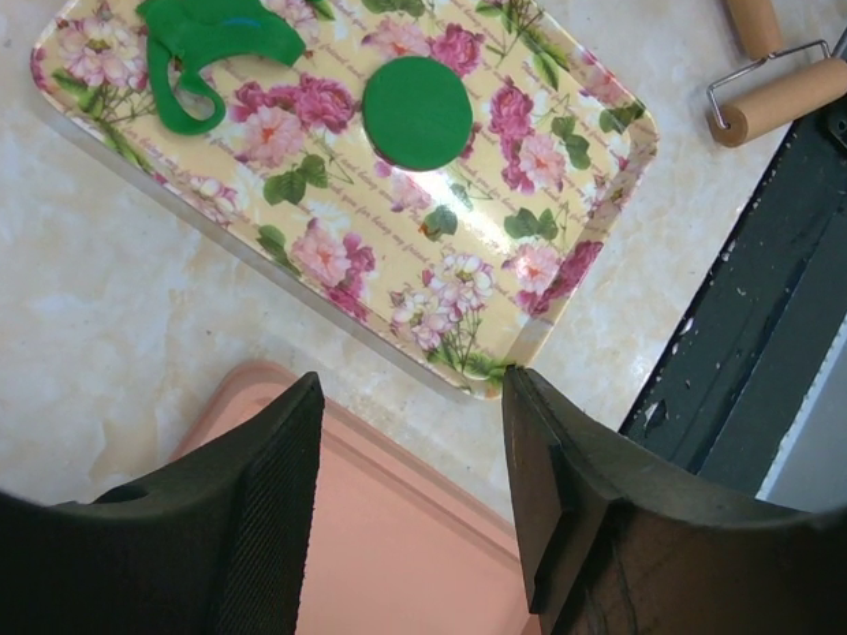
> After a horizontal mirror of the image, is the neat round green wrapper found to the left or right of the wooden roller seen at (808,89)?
right
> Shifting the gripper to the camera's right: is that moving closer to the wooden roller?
yes
